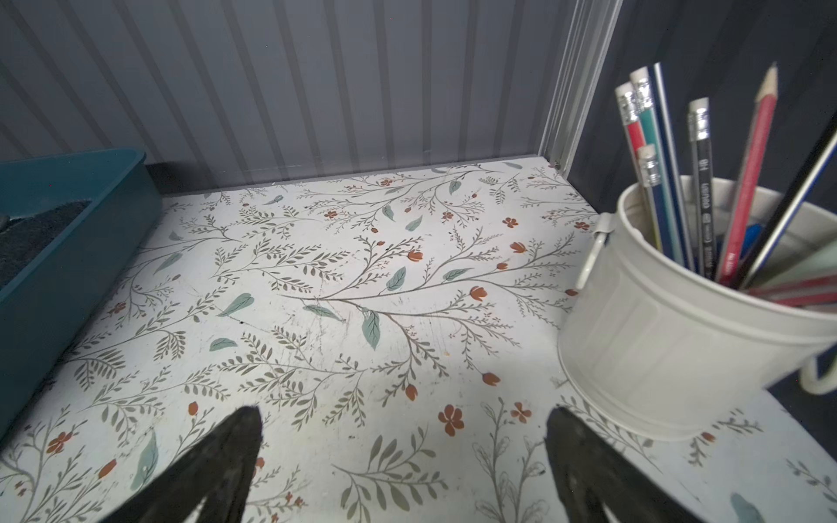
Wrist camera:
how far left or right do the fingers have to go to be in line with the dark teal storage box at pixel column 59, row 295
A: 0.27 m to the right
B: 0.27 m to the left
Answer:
B
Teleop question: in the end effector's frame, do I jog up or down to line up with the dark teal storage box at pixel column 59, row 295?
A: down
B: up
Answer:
A
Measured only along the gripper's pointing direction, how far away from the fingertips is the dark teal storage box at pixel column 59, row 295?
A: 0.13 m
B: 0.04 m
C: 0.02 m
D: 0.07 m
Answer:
A
